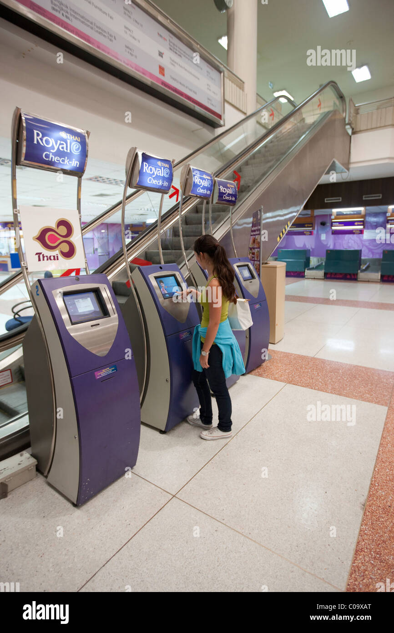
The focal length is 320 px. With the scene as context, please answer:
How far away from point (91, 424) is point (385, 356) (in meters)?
3.50

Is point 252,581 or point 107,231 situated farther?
point 107,231

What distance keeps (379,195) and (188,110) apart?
672 centimetres

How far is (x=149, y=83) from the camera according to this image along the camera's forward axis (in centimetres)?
443

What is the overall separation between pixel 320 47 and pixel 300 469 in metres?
13.1

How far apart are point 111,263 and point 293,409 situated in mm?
2180

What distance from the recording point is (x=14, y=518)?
5.51ft

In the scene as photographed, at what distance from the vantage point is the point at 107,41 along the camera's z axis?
3828 millimetres

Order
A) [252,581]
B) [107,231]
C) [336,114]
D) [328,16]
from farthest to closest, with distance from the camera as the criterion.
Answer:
[107,231] > [328,16] > [336,114] > [252,581]

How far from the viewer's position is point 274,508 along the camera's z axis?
1.71 m

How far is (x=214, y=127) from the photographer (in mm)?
6000

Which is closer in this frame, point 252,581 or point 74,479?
point 252,581

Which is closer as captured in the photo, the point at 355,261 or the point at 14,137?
the point at 14,137

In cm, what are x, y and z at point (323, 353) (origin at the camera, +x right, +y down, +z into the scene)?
(154, 45, 393)

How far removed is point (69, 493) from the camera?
177 cm

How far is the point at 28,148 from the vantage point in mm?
1549

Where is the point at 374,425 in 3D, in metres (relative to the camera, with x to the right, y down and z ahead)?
(1.34, 0.82, 2.45)

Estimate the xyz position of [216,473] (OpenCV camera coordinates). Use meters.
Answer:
(0.12, 0.96, 1.98)

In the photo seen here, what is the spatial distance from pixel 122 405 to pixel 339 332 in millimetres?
3878

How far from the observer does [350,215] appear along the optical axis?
11148 mm

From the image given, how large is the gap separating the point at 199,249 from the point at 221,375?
2.83 feet

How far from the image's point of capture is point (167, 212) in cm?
409

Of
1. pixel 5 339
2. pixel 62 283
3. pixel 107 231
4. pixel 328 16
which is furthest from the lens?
pixel 107 231
